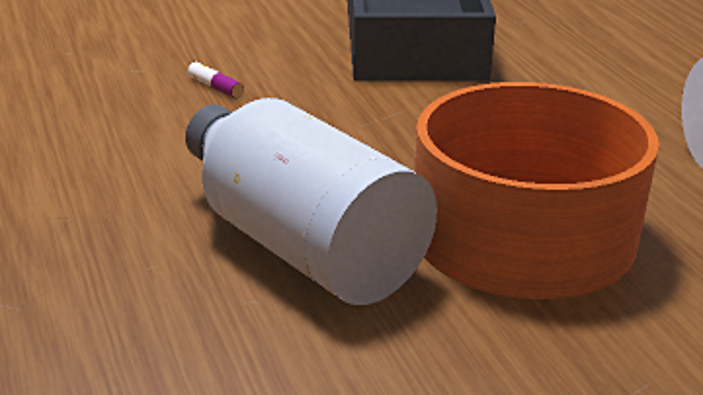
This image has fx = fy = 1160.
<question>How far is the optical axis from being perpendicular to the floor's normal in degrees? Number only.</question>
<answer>30</answer>
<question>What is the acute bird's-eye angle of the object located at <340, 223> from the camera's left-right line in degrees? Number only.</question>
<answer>50</answer>
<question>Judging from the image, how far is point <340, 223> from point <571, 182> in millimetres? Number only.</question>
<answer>175</answer>
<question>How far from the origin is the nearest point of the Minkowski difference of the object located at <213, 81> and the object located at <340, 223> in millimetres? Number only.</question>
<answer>103</answer>
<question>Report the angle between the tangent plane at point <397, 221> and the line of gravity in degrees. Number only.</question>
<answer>0</answer>
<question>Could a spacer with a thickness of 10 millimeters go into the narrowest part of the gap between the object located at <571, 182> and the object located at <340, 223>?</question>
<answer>Nope</answer>
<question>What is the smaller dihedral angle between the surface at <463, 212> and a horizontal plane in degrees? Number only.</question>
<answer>89</answer>
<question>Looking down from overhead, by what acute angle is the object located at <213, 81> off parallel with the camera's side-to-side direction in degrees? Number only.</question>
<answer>45</answer>
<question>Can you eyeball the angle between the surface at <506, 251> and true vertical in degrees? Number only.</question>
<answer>1</answer>
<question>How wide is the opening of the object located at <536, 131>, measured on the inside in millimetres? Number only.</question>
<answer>104</answer>
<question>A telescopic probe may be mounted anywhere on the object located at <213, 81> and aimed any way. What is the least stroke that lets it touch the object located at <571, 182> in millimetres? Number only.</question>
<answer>168</answer>
